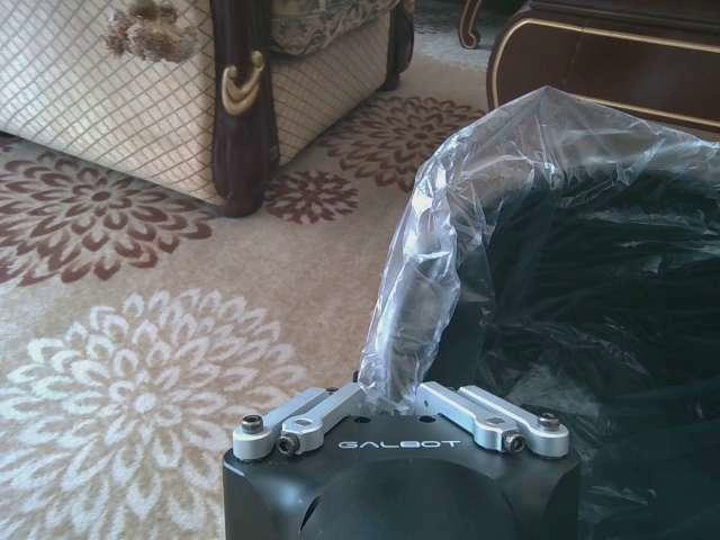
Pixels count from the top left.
Depth of point 468,62 from the viewer? A rough figure will do. 67 in
Going by depth from the camera, is point 20,114 the nearer one relative to point 442,70? Yes
So how far is point 172,70 from point 468,62? A rough figure will do. 52 in
Is point 186,123 at less than 16 in from the camera? No
Point 172,70 vs point 674,53: is the first one nearer the camera? No
How far is point 116,302 away from point 674,53? A rough figure will do. 36 in
